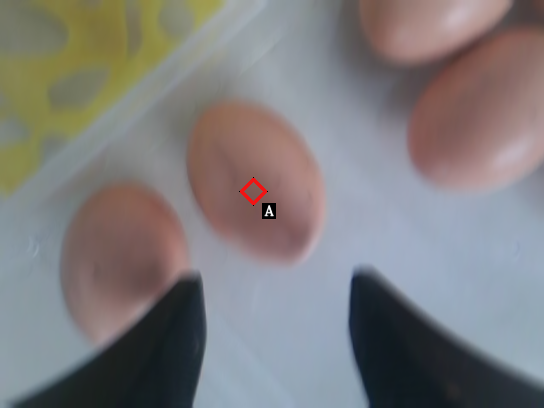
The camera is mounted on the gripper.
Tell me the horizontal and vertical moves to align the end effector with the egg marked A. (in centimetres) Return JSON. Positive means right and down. {"right_cm": -0.7, "down_cm": -2.7}
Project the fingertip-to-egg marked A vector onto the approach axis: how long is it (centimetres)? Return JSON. {"result_cm": 1.9}
